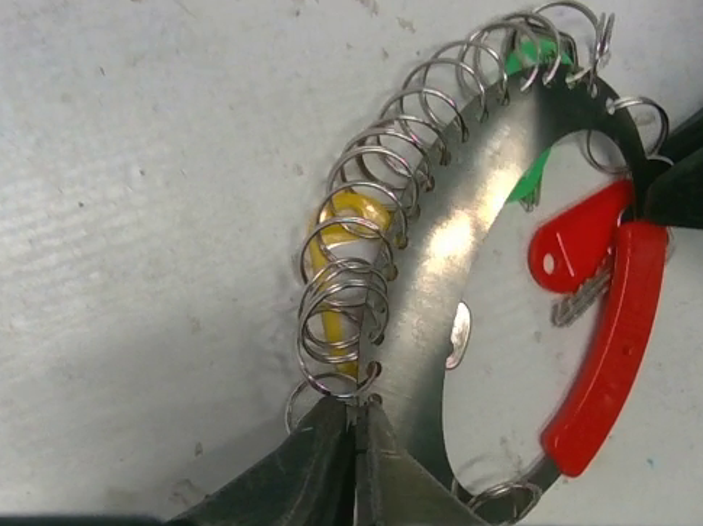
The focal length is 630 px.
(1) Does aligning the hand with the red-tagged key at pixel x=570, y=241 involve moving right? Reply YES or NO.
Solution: YES
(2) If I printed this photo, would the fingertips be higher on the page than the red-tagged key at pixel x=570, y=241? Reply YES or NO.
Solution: NO
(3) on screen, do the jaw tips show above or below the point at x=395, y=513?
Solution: above
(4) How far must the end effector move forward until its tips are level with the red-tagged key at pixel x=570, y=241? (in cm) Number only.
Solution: 5.9
